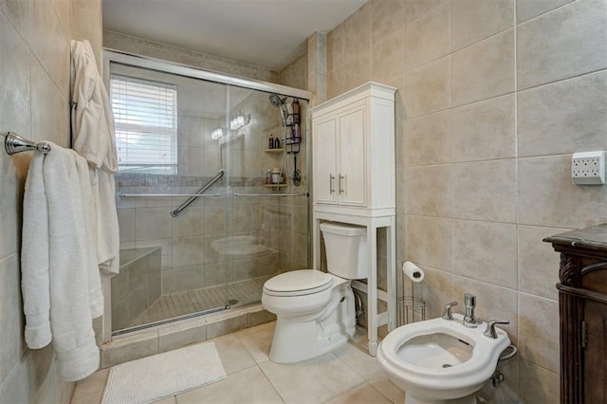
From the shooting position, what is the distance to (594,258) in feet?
2.39

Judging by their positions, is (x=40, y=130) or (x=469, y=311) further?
(x=469, y=311)

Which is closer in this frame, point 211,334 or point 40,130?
point 40,130

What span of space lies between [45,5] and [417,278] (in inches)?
83.2

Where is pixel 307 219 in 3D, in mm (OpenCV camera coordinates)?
(39, 162, 2660)

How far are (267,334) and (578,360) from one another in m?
1.77

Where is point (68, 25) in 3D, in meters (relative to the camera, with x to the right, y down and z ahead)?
(-1.21, -0.91, 1.49)

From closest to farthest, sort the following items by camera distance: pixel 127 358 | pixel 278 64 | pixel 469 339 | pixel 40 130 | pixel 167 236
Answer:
1. pixel 40 130
2. pixel 469 339
3. pixel 127 358
4. pixel 167 236
5. pixel 278 64

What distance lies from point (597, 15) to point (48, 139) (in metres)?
2.12

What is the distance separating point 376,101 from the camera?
1758 millimetres

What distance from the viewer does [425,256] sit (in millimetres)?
1705

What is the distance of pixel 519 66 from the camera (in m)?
1.25

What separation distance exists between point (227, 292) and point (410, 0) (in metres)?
2.47

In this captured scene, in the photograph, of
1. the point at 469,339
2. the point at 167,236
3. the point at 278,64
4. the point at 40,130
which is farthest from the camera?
the point at 278,64

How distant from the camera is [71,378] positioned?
934 mm

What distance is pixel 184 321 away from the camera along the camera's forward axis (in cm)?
209

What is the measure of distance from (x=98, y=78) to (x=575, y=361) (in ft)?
7.15

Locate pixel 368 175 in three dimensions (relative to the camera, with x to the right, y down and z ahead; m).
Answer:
(0.40, -0.16, 1.76)

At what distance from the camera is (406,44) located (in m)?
1.78

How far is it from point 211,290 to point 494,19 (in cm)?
262

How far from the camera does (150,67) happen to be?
198 cm

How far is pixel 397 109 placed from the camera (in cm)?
184

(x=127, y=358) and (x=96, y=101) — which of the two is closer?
(x=96, y=101)
